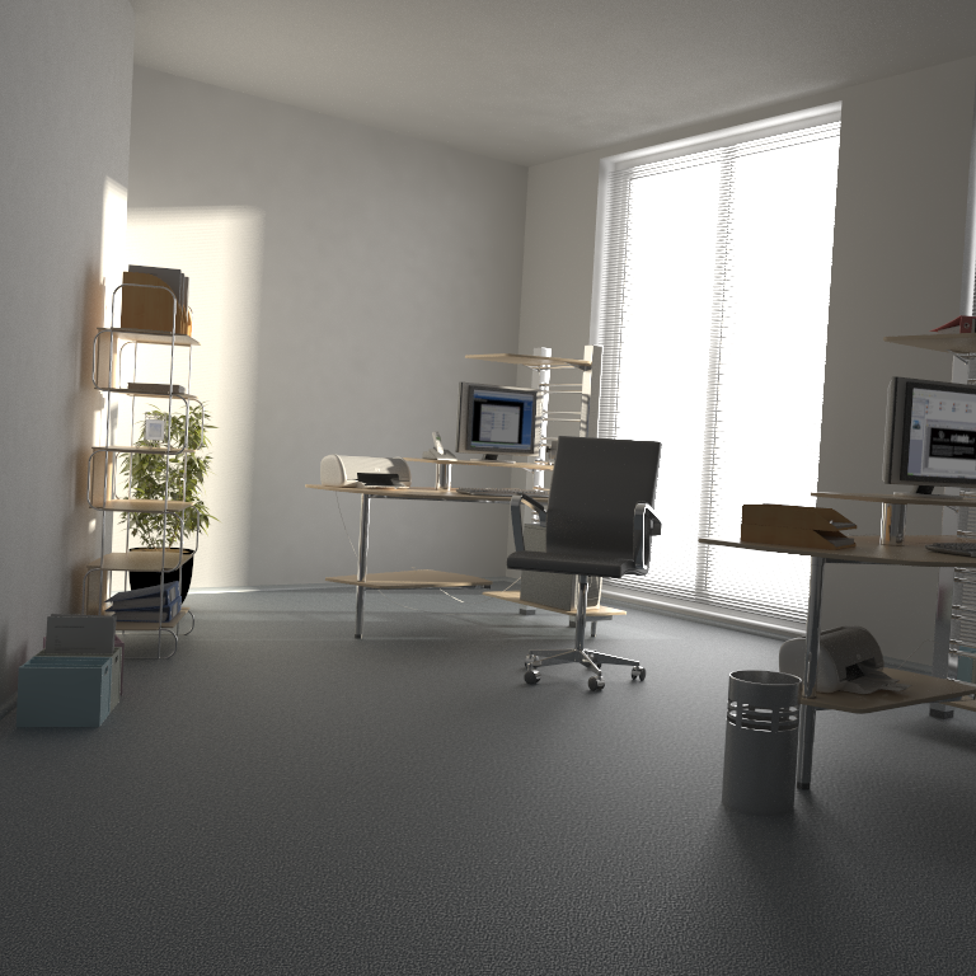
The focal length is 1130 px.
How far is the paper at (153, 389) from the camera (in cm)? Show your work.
Endpoints: (127, 387), (185, 391)
Actual span ≈ 26.4 cm
Apparent span = sqrt((185 - 127)^2 + (391 - 387)^2) = 58 px
Depth = focal length * actual span / apparent span = 1130 * 26.4 / 58 = 514.3 cm
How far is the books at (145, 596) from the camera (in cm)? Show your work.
Endpoints: (109, 600), (181, 599)
Actual span ≈ 32.1 cm
Apparent span = sqrt((181 - 109)^2 + (600 - 599)^2) = 72 px
Depth = focal length * actual span / apparent span = 1130 * 32.1 / 72 = 503.8 cm
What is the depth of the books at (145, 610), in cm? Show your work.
Endpoints: (114, 615), (180, 608)
Actual span ≈ 29.5 cm
Apparent span = sqrt((180 - 114)^2 + (615 - 608)^2) = 66 px
Depth = focal length * actual span / apparent span = 1130 * 29.5 / 66 = 505.1 cm
